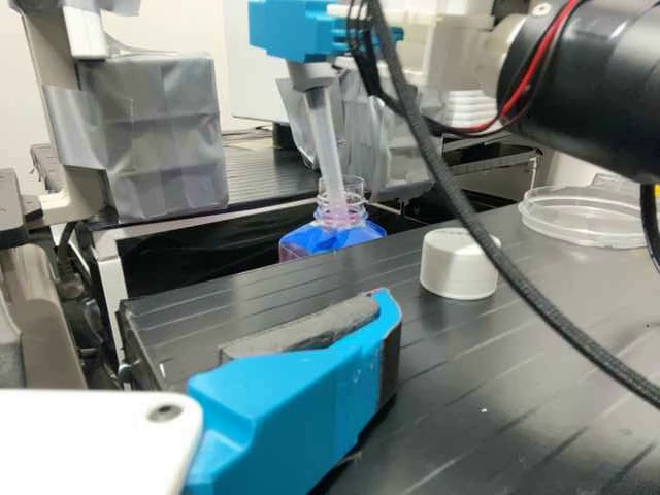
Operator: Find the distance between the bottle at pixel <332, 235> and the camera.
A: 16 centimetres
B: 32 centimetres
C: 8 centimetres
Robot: B
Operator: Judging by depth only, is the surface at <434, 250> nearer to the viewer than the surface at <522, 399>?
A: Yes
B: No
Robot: B
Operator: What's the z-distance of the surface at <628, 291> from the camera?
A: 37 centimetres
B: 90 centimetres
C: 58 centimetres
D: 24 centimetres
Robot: D
